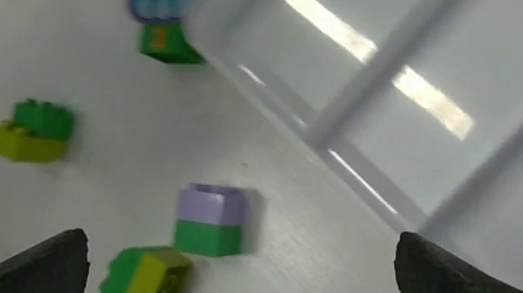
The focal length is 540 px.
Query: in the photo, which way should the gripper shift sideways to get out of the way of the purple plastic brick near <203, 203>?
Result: right
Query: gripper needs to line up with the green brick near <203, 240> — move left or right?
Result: left
